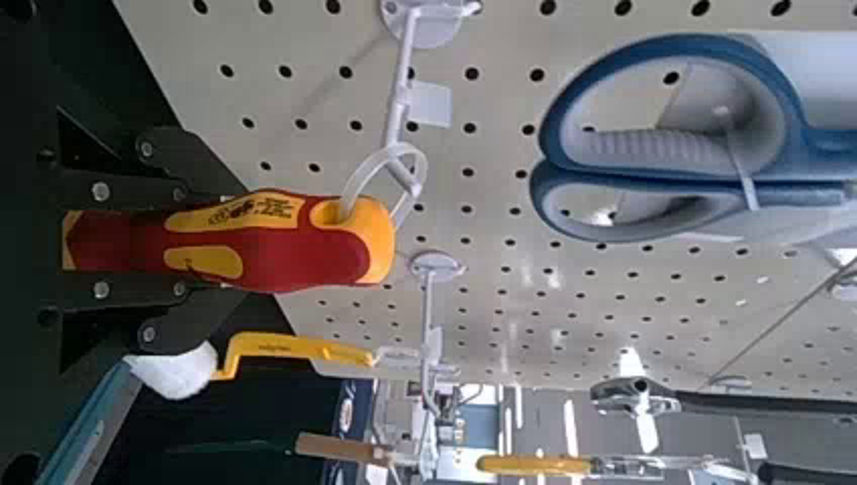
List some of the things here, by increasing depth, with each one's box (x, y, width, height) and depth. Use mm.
- blue handled scissors: [530, 34, 327, 209]; 111 mm
- metal pegboard hook: [713, 105, 47, 105]; 113 mm
- yellow handled brush: [125, 331, 334, 69]; 270 mm
- yellow handled tool: [210, 331, 164, 49]; 277 mm
- metal pegboard hook: [408, 251, 59, 165]; 306 mm

